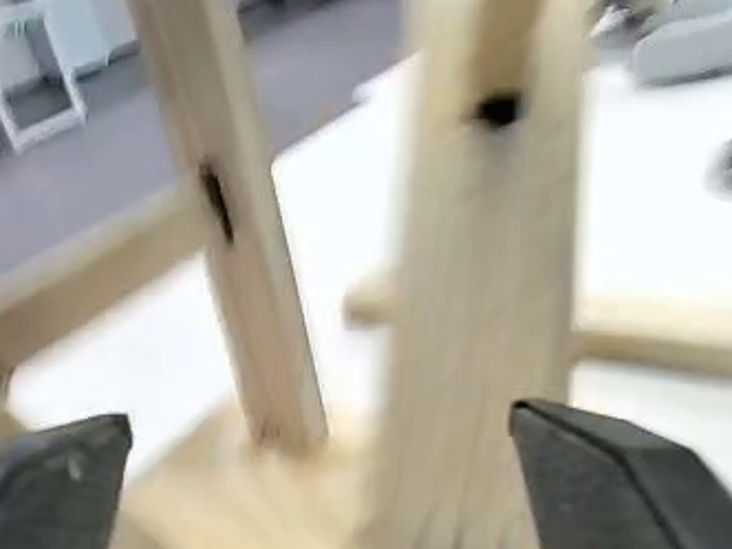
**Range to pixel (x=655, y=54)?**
69.9 centimetres.

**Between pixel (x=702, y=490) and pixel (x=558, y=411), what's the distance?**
2.6 centimetres.

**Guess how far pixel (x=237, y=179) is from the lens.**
24.4 centimetres.

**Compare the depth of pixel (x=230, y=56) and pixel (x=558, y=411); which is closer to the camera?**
Pixel (x=558, y=411).

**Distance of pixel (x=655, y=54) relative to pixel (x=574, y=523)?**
69.7 centimetres.

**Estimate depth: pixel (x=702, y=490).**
6.9 centimetres.

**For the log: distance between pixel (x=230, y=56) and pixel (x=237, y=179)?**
3.9 centimetres.

